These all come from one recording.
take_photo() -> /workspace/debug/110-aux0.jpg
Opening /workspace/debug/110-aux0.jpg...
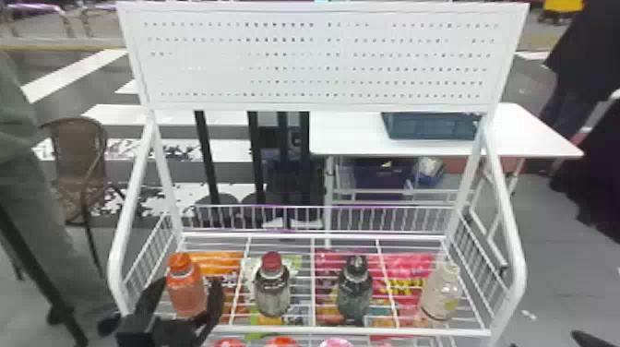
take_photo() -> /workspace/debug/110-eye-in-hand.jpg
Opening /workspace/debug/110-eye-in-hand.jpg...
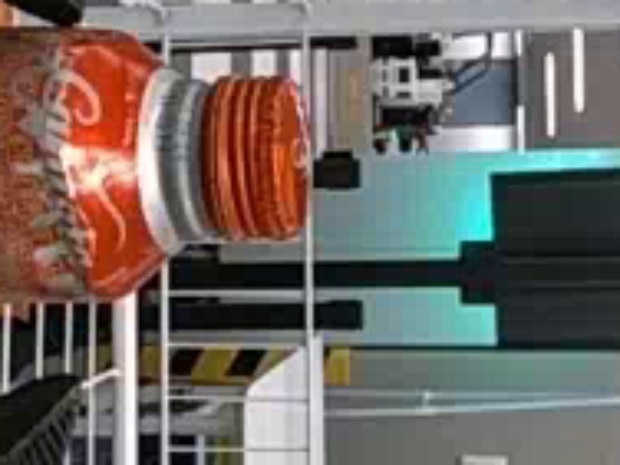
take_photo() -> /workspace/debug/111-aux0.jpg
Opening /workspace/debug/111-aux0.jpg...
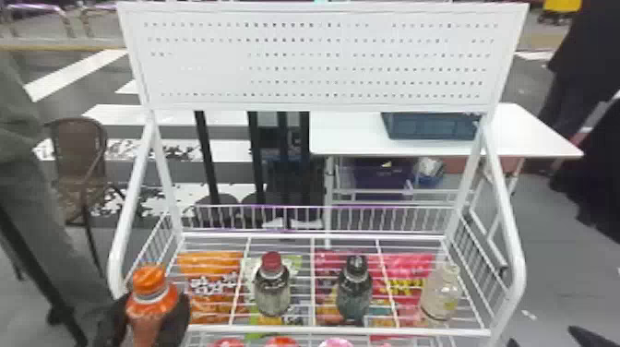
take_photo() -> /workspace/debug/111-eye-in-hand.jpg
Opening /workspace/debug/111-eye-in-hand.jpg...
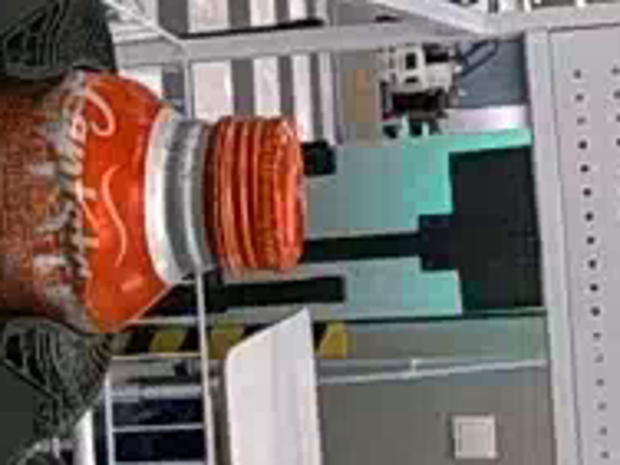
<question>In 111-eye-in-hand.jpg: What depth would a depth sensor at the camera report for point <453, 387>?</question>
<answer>Around 2.11 meters.</answer>
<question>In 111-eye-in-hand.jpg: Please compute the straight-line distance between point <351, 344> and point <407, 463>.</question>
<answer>Around 0.39 meters.</answer>
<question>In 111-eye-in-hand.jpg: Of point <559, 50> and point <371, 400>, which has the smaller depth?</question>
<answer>Point <559, 50>.</answer>
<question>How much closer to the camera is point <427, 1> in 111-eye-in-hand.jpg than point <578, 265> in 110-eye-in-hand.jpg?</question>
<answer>0.77 meters.</answer>
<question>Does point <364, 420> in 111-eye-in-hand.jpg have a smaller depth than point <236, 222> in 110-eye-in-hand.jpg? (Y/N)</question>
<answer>N.</answer>
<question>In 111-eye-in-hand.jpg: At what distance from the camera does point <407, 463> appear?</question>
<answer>Around 2.15 meters.</answer>
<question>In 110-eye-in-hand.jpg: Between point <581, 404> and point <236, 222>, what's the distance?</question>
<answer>Around 1.77 meters.</answer>
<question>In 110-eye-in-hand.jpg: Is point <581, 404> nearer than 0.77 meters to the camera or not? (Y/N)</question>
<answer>N.</answer>
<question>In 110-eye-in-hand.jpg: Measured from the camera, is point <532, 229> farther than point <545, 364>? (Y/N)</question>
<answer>N.</answer>
